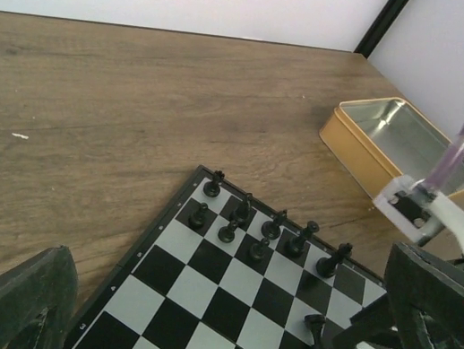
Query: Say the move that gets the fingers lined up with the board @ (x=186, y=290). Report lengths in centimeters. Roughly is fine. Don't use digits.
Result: left by three centimetres; down by fifteen centimetres
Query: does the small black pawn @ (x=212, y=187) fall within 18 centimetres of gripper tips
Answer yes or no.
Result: no
